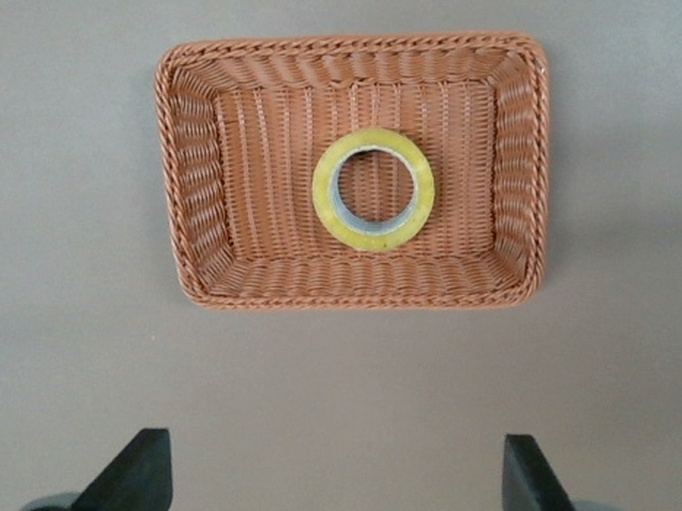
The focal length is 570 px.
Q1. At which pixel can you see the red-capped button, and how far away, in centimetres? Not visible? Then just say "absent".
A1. absent

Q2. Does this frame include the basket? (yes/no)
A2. Yes

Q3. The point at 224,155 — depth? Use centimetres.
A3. 57.4 cm

